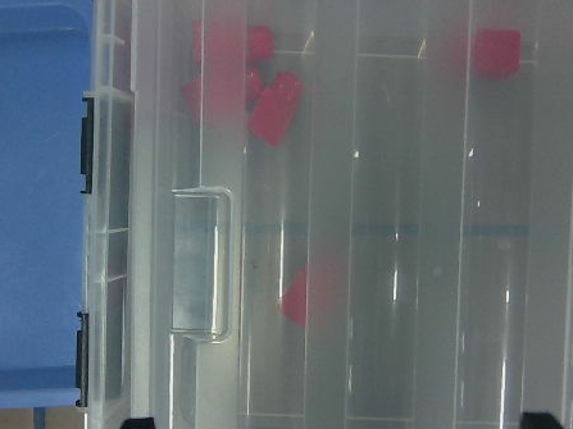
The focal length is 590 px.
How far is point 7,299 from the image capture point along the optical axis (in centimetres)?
50.1

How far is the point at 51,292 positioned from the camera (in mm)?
500

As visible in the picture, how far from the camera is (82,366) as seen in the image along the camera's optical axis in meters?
0.312

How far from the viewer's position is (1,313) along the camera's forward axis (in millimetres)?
502

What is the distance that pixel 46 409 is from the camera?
19.87 inches

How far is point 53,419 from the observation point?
50.6 centimetres

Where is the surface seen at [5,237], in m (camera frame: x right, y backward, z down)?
(-0.235, -0.498, 0.019)

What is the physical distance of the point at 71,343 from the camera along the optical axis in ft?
1.646

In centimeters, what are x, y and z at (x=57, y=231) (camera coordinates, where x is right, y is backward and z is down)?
(-19.2, -49.7, 1.4)

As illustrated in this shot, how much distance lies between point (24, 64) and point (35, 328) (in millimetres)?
220

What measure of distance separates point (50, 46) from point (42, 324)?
232mm

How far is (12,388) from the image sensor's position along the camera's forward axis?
48.6cm

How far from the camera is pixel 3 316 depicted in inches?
19.75

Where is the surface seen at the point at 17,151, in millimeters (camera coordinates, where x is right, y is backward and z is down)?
(-224, -494, -52)

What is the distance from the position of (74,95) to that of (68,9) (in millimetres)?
68
